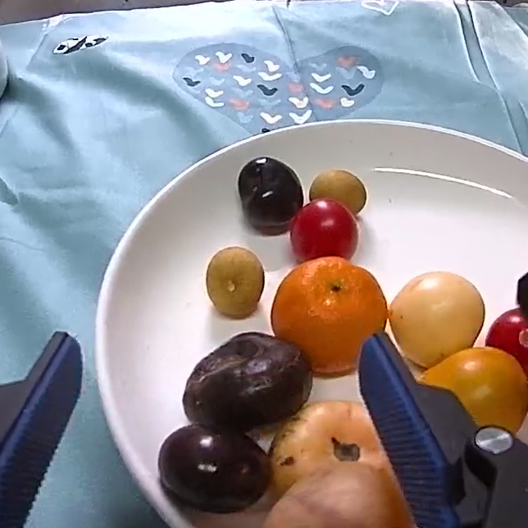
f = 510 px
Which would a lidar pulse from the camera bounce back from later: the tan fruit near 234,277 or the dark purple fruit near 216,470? the tan fruit
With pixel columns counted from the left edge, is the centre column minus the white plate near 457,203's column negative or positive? negative
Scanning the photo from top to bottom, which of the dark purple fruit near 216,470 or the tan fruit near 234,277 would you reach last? the dark purple fruit
